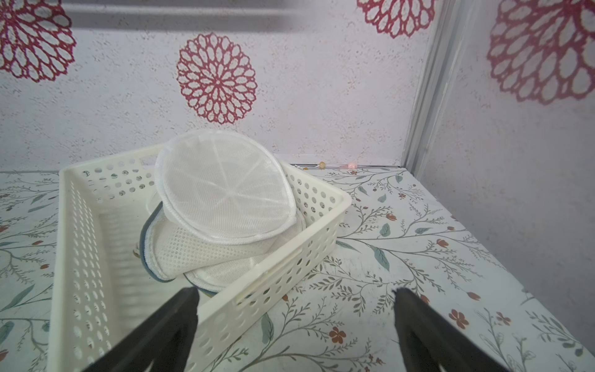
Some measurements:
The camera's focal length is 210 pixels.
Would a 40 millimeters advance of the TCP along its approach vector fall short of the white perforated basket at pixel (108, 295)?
Yes
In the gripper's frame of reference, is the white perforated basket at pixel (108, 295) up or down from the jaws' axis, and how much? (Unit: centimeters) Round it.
11 down
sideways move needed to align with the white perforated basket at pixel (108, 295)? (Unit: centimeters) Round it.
20 left
